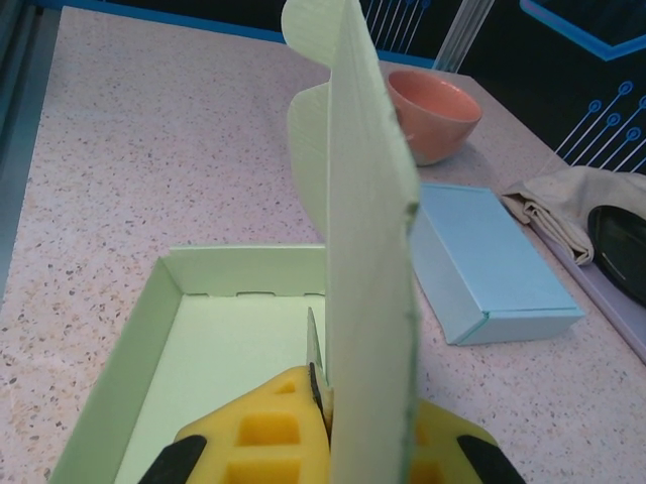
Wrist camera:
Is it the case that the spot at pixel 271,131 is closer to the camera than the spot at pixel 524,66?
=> Yes.
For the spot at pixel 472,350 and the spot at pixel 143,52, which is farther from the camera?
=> spot at pixel 143,52
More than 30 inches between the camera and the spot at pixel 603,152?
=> No.
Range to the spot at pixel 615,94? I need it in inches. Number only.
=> 22.2
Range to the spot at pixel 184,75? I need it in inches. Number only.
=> 18.6
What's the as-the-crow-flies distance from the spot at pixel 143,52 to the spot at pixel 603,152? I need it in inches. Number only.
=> 25.7
